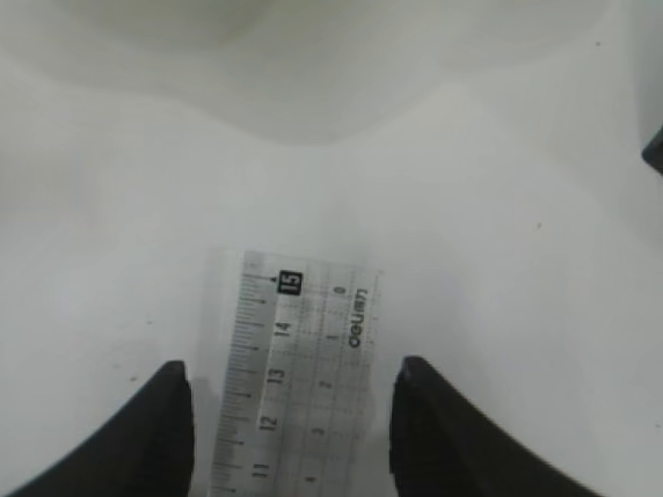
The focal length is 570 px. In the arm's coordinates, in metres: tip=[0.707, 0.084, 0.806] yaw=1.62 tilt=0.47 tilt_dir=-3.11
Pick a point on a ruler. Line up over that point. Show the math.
Ruler: at (298, 395)
Going straight down, the gripper lands at: (288, 368)
Error right in the image ≈ 0.003 m
Error up in the image ≈ -0.006 m
Image right, in the arm's axes = (cos(yaw), sin(yaw)) = (cos(1.62), sin(1.62)) = (-0.049, 0.999)
Image up, in the arm's axes = (-sin(yaw), cos(yaw)) = (-0.999, -0.049)
Move = error right · image right + error up · image up = 0.003 · (-0.049, 0.999) + (-0.006) · (-0.999, -0.049) = (0.006, 0.003) m
Target = tip + move = (0.707, 0.084) + (0.006, 0.003) = (0.713, 0.087) m
Length of the move = √(0.006² + 0.003²) = 0.007 m
Lined up before moving (within 0.02 m)? 0.007 < 0.02, so yes
